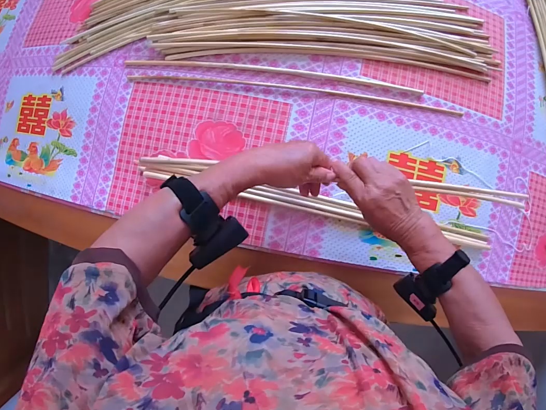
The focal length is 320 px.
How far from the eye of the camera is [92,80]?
51.1 centimetres

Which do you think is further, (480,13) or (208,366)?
(480,13)

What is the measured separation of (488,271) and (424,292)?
0.816 ft

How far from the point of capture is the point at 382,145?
49.1cm

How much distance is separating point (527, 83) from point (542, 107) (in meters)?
0.061

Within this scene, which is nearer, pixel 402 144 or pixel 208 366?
pixel 208 366

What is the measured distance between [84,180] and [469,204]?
0.705 m

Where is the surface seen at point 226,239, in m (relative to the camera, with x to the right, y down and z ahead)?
(-0.052, 0.038, 0.352)

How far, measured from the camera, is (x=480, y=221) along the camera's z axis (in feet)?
1.594

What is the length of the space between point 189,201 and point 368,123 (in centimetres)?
32.2

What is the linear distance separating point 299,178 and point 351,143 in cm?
16.6

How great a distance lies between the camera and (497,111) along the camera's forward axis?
1.540 ft

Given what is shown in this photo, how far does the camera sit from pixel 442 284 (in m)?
0.336

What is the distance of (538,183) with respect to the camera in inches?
18.76

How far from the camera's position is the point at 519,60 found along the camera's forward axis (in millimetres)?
461

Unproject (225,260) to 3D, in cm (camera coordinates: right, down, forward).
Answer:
(-8.2, 9.5, 53.9)

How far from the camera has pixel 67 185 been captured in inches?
20.79

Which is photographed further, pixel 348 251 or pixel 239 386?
pixel 348 251

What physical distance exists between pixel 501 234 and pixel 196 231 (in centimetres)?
53.2

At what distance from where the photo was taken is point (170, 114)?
50.8 cm

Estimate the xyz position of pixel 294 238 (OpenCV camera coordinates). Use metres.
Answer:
(0.034, 0.054, 0.505)
